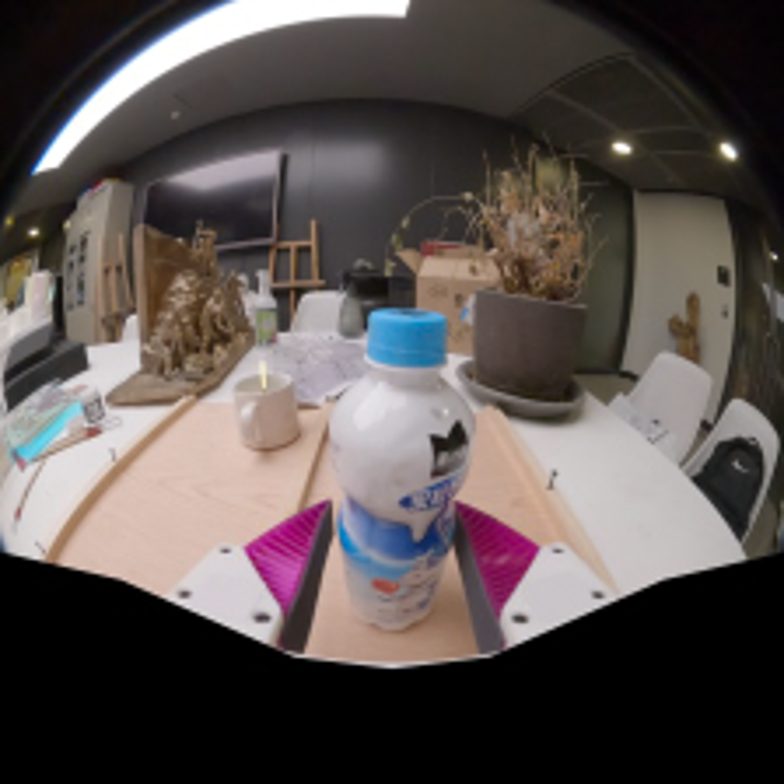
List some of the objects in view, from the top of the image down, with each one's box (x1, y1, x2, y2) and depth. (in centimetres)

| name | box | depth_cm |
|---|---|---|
| black television | [144, 150, 284, 248] | 190.0 |
| wooden easel | [270, 220, 326, 322] | 232.2 |
| bronze sculpture | [108, 224, 252, 406] | 63.3 |
| cardboard box | [416, 256, 500, 357] | 79.3 |
| gray plant pot | [472, 290, 588, 402] | 46.8 |
| white chair | [290, 290, 343, 332] | 185.1 |
| white mug | [234, 374, 301, 448] | 35.4 |
| wooden tray | [49, 402, 612, 665] | 28.2 |

